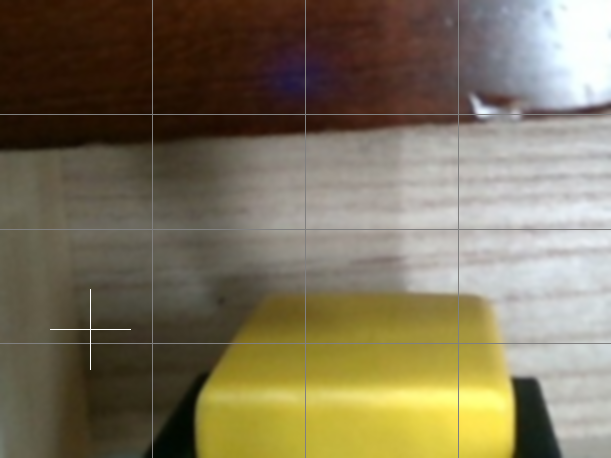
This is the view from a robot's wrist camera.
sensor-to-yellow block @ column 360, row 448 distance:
12.7 cm
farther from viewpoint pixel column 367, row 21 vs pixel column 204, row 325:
pixel column 204, row 325
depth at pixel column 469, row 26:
11.2 cm
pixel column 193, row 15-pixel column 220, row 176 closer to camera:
pixel column 193, row 15
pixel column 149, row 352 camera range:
22.1 cm
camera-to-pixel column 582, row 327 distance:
21.8 cm
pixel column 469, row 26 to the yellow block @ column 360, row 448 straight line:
6.5 cm
